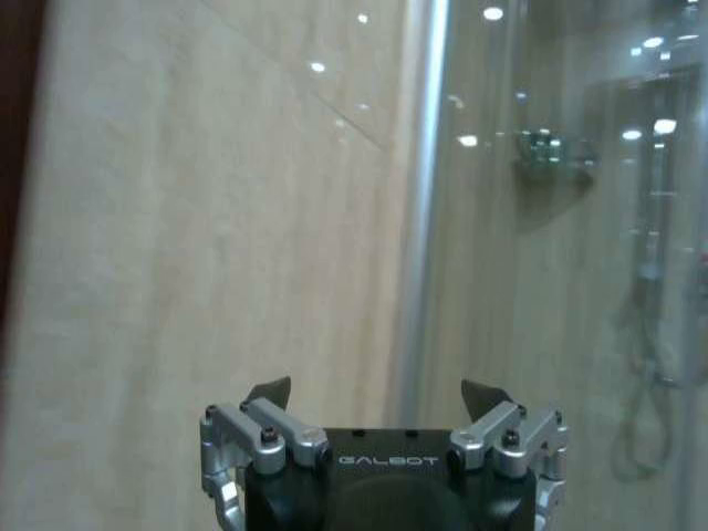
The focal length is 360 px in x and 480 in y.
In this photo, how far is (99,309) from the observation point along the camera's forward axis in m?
0.279

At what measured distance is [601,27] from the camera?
1243 millimetres

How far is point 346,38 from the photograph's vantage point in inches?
19.41

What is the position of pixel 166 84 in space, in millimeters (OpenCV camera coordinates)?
(-169, -120, 312)

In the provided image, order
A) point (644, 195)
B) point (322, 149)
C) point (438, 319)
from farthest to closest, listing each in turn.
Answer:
point (644, 195) > point (438, 319) > point (322, 149)

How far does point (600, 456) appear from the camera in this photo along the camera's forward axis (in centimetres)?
109.7

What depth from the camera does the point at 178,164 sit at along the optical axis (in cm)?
32.3

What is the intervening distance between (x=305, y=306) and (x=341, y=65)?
24.7 centimetres

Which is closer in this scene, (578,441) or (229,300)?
(229,300)

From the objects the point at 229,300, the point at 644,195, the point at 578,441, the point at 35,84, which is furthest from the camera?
the point at 644,195

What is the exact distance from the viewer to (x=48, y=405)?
0.258 meters

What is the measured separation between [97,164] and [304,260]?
0.223 meters

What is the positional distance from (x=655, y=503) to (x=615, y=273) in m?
0.503

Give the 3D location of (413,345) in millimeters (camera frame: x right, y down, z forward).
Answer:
(88, 97, 603)

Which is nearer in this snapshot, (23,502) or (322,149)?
(23,502)

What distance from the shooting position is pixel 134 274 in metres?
0.298

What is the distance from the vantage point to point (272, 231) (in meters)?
0.407

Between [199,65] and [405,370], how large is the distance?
44.1 cm

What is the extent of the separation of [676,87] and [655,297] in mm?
484

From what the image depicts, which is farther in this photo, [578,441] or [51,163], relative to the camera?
[578,441]

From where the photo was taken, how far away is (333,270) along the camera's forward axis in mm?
490

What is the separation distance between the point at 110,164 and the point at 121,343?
0.355 feet

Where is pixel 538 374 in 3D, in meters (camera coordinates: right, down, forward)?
(0.602, 0.269, 1.217)
